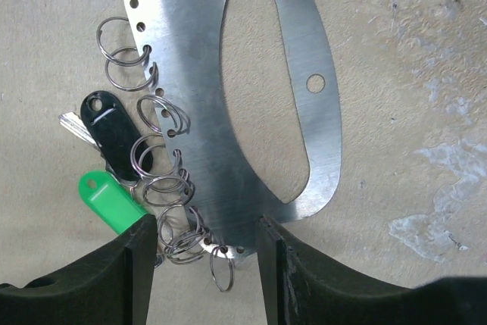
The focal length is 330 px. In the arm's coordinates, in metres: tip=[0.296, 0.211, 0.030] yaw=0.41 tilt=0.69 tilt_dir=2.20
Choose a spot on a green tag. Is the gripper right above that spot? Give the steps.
Green tag: pixel (104, 195)
Spot straight below the gripper: (213, 208)
Gap right in the picture ≈ -0.056 m
Gap up in the picture ≈ 0.007 m
Picture right, in the arm's axes = (cos(yaw), sin(yaw)) = (cos(0.41), sin(0.41)) = (0.917, 0.399)
Picture up, in the arm's axes = (-sin(yaw), cos(yaw)) = (-0.399, 0.917)
Move = gap right · picture right + gap up · picture up = -0.056 · (0.917, 0.399) + 0.007 · (-0.399, 0.917) = (-0.054, -0.016) m
New position = tip + move = (0.296, 0.211) + (-0.054, -0.016) = (0.242, 0.195) m
Length of the move = √((-0.054)² + (-0.016)²) = 0.056 m
Lined up (within 0.02 m)? 0.056 ≥ 0.02, so no
